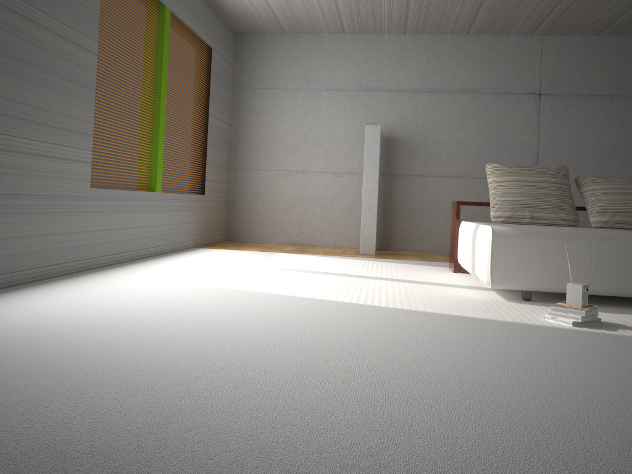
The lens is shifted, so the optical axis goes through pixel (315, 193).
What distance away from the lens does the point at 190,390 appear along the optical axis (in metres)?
1.77

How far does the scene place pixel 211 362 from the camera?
209 centimetres

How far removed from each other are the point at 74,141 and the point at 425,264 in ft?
12.6

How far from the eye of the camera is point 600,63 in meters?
7.59

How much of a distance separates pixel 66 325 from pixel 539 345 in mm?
2238

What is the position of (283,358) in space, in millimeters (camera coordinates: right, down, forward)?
(-130, 663, 2185)

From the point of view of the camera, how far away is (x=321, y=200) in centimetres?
804

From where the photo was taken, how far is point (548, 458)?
1.41 metres

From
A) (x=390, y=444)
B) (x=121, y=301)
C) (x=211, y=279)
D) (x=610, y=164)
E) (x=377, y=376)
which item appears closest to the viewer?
(x=390, y=444)

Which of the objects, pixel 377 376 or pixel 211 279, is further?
pixel 211 279

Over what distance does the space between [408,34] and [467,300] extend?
5130 millimetres

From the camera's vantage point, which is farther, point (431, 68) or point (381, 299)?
point (431, 68)

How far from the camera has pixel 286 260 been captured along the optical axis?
19.3ft

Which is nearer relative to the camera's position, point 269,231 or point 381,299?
point 381,299

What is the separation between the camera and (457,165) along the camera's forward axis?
780 cm

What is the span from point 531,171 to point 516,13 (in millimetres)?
2662

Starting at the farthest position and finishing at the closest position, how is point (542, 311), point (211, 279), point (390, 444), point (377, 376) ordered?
point (211, 279)
point (542, 311)
point (377, 376)
point (390, 444)

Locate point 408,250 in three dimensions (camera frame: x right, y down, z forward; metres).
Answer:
(1.33, 0.82, 7.86)

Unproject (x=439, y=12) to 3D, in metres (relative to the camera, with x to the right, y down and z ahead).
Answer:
(1.58, -2.32, 6.97)

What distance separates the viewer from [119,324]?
2.64 meters

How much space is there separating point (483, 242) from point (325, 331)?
1.81m

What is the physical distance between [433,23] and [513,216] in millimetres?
3455

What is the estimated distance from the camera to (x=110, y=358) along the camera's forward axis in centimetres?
209
